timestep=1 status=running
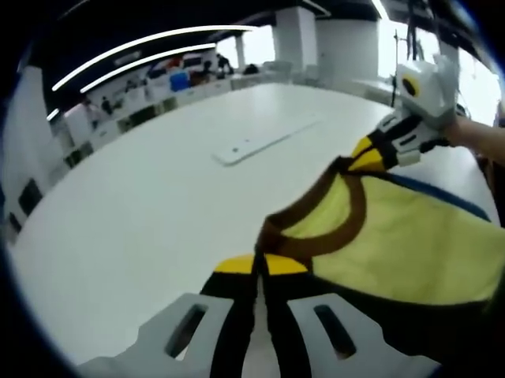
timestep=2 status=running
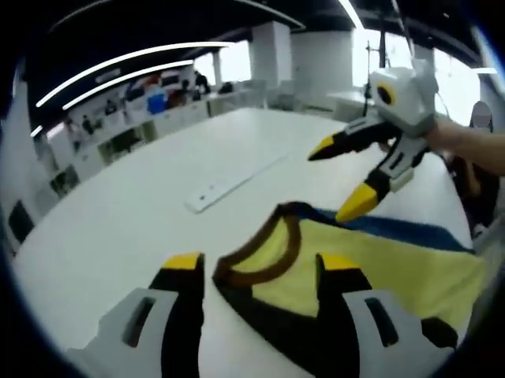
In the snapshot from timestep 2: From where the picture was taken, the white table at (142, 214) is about 28.2 cm away.
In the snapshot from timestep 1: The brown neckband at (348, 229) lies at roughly 13.3 cm from the camera.
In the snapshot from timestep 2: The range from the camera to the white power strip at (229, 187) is 33.6 cm.
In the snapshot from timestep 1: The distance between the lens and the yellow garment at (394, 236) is 11.2 cm.
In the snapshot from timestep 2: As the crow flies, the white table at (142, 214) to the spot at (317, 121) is 74.3 cm.
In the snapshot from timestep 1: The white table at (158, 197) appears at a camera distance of 19.3 cm.
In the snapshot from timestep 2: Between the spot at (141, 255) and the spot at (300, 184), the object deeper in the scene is the spot at (300, 184).
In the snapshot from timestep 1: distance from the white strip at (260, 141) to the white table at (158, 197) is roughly 18.3 cm
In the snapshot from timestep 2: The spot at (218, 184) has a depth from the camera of 34.7 cm.
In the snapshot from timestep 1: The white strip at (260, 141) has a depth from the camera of 27.8 cm.
